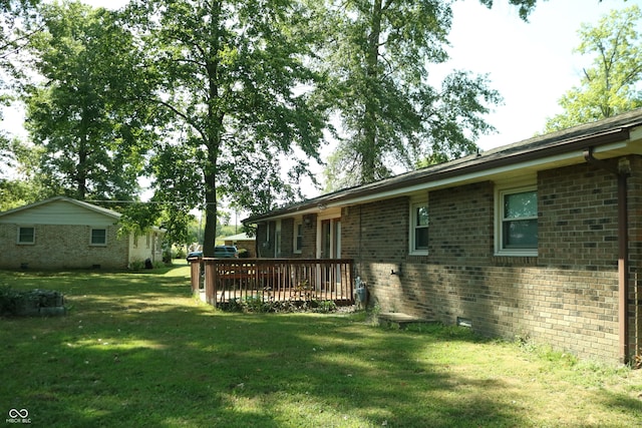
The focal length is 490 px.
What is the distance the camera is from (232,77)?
21.6 metres

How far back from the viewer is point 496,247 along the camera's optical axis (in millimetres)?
8203

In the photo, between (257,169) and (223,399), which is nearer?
(223,399)

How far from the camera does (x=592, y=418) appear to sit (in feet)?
14.3

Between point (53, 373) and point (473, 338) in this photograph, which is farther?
point (473, 338)

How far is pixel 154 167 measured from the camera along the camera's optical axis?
2098 centimetres

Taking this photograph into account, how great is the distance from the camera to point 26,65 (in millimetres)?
26391

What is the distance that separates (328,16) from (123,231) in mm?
15657

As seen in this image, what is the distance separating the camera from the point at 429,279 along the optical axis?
32.1ft

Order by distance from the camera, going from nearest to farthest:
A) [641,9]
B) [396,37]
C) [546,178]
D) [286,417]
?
[286,417]
[546,178]
[396,37]
[641,9]

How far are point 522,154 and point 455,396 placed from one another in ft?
11.6

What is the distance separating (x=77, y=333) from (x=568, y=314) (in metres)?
7.63

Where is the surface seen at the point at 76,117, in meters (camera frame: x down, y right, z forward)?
(-5.57, -14.12, 28.14)

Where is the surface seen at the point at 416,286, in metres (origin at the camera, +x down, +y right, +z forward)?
(1.51, 2.00, 10.18)

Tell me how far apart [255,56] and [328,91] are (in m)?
4.59

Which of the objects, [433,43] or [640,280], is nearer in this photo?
[640,280]

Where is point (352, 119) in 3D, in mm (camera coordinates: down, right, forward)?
(-5260, 1763, 27156)

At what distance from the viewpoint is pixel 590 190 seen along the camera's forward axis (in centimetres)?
650

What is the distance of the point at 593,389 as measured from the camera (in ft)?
17.1

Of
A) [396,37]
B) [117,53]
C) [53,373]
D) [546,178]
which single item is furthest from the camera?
[396,37]

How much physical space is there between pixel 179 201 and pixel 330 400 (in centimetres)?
1826

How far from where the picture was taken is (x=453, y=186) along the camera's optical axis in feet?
30.4

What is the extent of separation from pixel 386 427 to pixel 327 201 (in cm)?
951
